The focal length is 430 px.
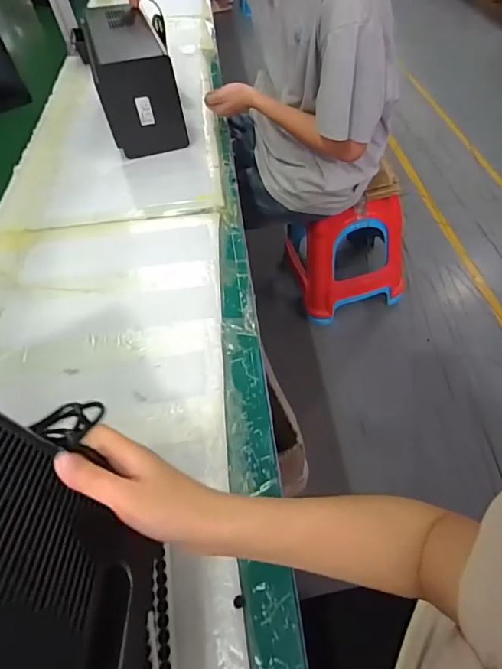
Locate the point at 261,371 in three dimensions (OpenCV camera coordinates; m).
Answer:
(0.017, 0.044, 0.592)

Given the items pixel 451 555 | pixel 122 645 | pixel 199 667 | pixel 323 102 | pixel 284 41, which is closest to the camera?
pixel 122 645

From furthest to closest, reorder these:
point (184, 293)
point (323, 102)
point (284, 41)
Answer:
point (284, 41) > point (323, 102) > point (184, 293)

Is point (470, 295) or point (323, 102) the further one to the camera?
point (470, 295)

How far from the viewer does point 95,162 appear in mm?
909

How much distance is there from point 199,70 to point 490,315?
1.21 meters

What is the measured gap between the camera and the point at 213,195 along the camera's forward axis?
81.3 centimetres

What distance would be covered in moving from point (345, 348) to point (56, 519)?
1.27 m

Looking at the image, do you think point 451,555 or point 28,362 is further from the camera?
point 28,362

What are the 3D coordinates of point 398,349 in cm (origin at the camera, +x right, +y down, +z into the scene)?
(49.3, 4.4, 141.3)

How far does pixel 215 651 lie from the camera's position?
0.43 m

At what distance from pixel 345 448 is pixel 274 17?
1.11 m

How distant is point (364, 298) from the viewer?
4.798ft

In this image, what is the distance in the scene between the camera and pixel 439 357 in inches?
52.60

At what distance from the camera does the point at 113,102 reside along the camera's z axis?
0.81 meters

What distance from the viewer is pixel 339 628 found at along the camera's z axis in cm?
53.4

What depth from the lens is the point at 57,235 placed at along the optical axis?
2.562 ft

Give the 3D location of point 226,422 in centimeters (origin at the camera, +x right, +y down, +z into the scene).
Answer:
(-2.5, 10.0, 55.1)

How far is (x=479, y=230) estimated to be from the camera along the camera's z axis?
170.4 cm

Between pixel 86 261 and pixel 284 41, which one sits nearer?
pixel 86 261

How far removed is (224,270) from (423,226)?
4.645 feet

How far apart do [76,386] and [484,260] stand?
1633 millimetres

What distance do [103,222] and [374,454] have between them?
91.2 cm
